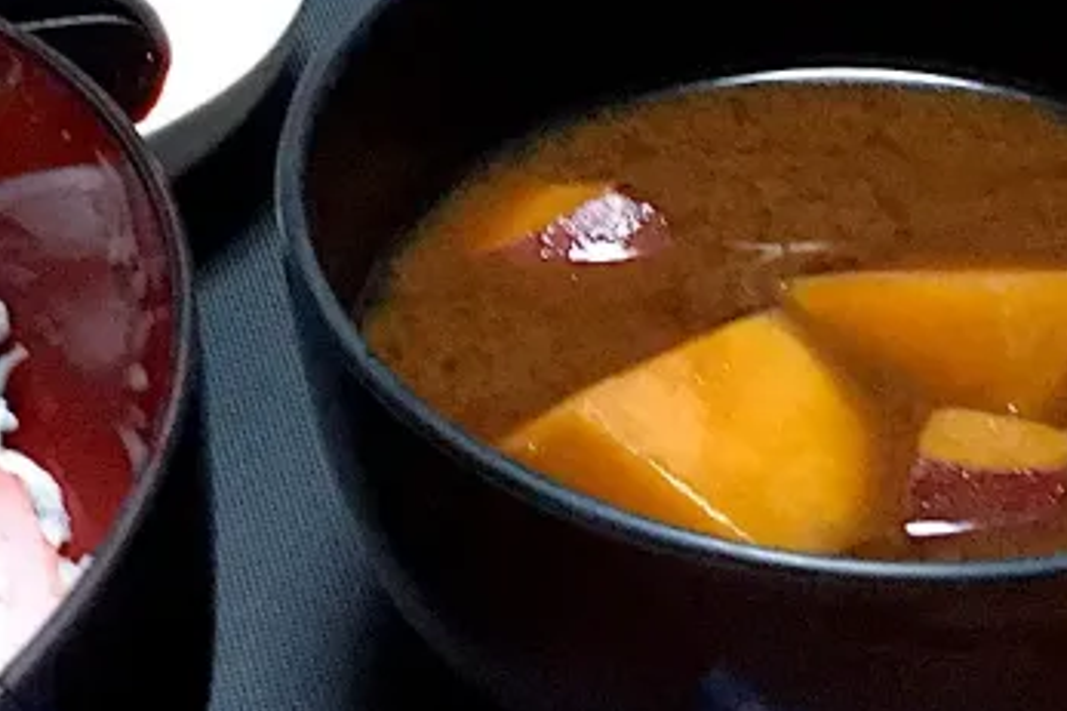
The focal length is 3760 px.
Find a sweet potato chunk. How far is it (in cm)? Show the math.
Pixel: (721, 441)
Edges: (515, 432), (868, 453)
Size in pixels = sqrt((868 - 515)^2 + (453 - 432)^2) = 354 px
Real size: about 3.5 cm
Depth = focal length * real size / size in pixels = 3760 * 3.5 / 354 = 37.2 cm
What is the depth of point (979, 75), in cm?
41.9
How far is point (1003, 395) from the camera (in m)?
0.380
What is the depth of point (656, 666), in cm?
33.5
